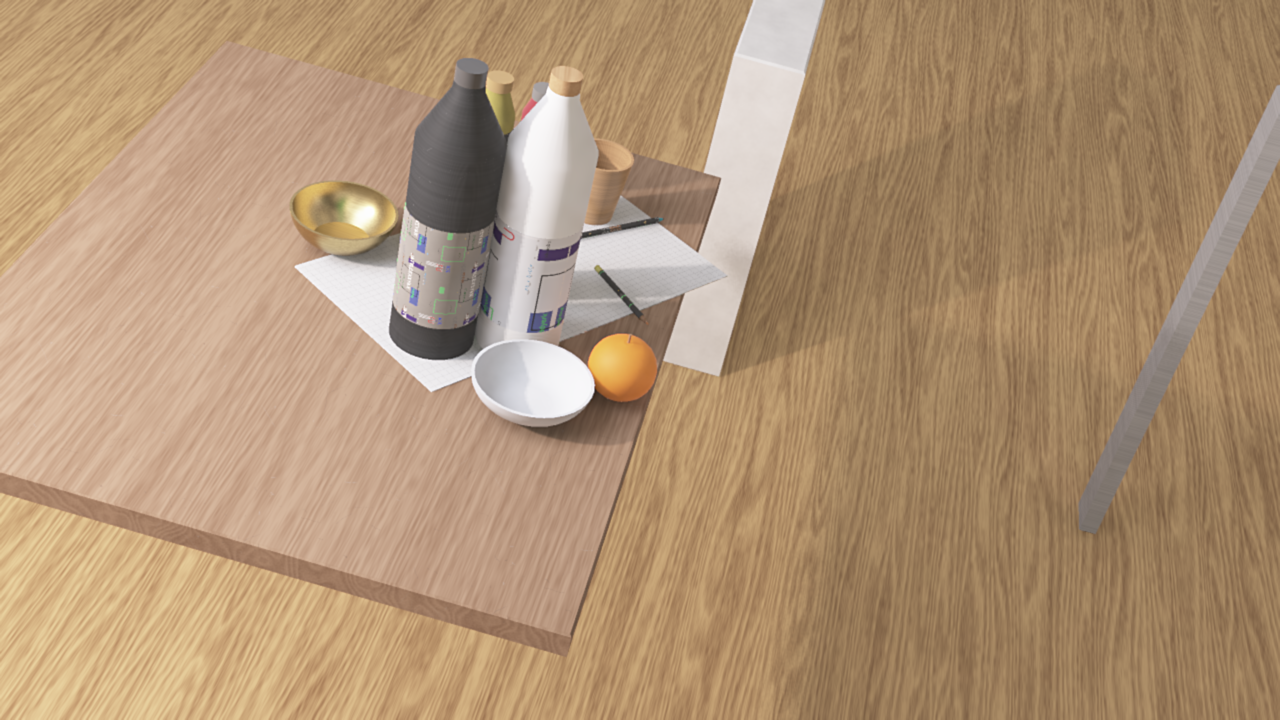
Input: What's the depth of the pen @ (621, 227) in this frame?
Output: around 1.95 m
Input: So is the point at (550, 134) further from the camera than 1.2 m, would you say? Return a boolean.
Output: true
Input: Say which is more distant from the camera: the bottle @ (539, 218) or the point at (411, 118).
Output: the point at (411, 118)
Input: The pencil @ (620, 293) is how far from the camera?
Output: around 1.85 m
Input: does the point at (447, 280) exceed 3.4 m in distance from the camera
Return a boolean.
Output: false
